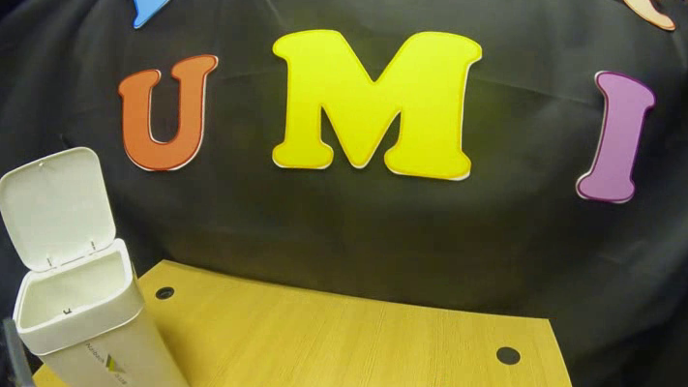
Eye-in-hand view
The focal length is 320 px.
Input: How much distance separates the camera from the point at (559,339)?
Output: 23.0 inches
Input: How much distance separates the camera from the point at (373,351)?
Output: 21.4 inches
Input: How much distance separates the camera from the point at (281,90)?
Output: 22.3 inches
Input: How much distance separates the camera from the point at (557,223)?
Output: 20.1 inches
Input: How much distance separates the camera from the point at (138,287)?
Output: 13.5 inches
